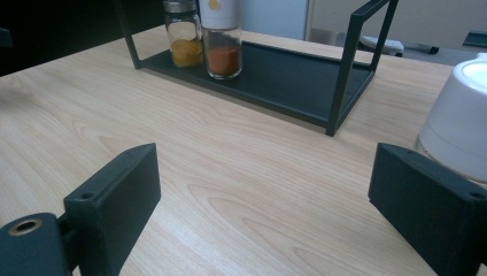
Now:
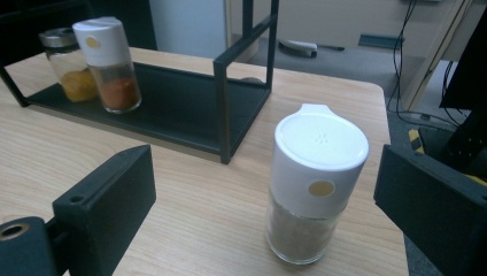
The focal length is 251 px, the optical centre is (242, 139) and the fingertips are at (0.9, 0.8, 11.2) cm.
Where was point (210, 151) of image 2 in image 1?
[315, 121]
